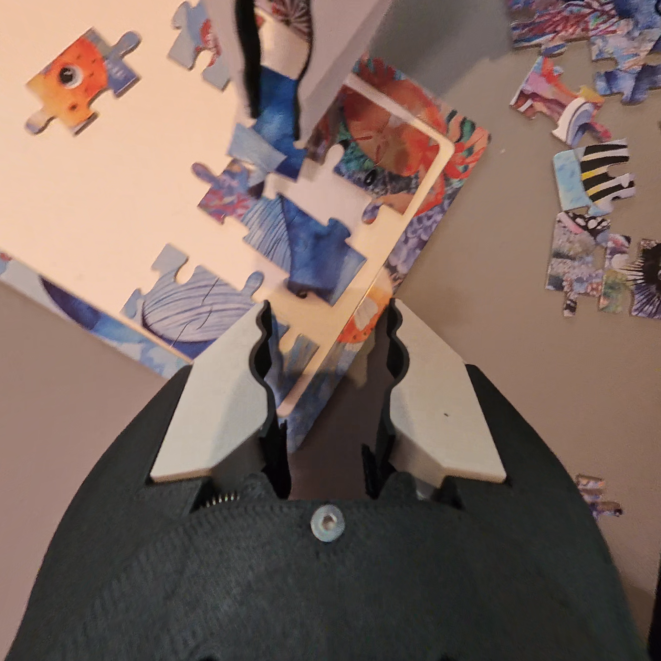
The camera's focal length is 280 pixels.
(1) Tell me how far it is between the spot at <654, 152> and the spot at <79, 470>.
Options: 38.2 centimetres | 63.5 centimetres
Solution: 38.2 centimetres
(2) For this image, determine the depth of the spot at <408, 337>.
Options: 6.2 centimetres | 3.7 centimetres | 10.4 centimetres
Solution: 10.4 centimetres
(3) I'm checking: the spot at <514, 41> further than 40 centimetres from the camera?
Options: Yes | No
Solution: No
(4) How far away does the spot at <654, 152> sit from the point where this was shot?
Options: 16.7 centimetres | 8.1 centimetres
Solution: 16.7 centimetres
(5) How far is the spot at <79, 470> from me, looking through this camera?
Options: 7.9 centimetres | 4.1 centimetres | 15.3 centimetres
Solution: 15.3 centimetres
